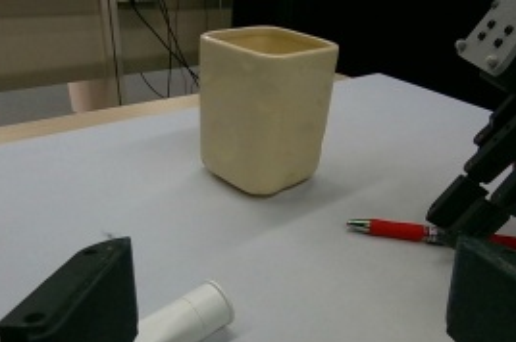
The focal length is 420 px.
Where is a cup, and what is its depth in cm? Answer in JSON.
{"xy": [266, 70], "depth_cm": 27.0}
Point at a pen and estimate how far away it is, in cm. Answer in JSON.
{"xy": [405, 231], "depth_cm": 30.3}
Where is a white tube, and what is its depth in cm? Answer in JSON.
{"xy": [195, 314], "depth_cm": 20.7}
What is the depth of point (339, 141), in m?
0.45
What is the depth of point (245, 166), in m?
0.32
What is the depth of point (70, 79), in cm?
156.5
